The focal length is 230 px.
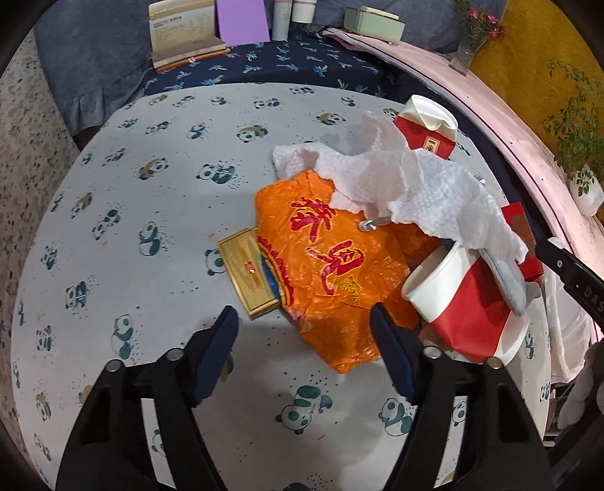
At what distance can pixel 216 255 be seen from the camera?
161mm

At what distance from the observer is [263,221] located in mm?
146

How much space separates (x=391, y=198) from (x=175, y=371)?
13.5 cm

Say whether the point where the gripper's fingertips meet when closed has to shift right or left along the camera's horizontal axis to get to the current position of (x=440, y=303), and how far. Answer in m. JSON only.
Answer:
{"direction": "right", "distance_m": 0.070}

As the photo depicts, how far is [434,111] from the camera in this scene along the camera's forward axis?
0.155m

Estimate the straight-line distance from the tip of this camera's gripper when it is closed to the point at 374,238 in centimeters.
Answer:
6.2

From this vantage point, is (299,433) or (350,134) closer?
(299,433)

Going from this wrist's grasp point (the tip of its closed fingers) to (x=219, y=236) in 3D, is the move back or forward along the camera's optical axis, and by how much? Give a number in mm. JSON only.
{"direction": "forward", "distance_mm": 38}

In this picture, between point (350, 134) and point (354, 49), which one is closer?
point (350, 134)

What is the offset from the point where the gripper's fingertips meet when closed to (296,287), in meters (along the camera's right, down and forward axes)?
(-0.004, -0.011, -0.003)

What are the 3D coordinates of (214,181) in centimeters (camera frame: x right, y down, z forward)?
(-8.0, -5.8, 19.5)

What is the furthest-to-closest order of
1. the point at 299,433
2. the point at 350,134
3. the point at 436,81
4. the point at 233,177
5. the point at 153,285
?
the point at 436,81 → the point at 350,134 → the point at 233,177 → the point at 153,285 → the point at 299,433

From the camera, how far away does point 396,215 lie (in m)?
0.125

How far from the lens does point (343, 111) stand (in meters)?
0.278

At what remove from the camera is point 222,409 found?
0.113 m

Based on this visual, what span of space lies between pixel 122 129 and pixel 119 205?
0.577 feet

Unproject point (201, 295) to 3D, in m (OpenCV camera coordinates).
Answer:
(-0.070, 0.034, 0.147)

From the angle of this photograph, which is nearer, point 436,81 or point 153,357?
point 153,357

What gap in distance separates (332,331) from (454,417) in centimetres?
13.8

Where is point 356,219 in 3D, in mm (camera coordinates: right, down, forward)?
(34, -17, 145)

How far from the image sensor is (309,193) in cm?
14.9

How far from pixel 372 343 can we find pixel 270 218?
0.328 ft

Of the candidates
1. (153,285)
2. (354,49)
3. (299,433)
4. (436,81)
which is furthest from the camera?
(354,49)

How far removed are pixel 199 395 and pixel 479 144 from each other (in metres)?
0.652

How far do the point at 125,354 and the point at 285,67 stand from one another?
23.18 inches

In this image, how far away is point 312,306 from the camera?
0.414ft

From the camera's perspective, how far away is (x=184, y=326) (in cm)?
13.5
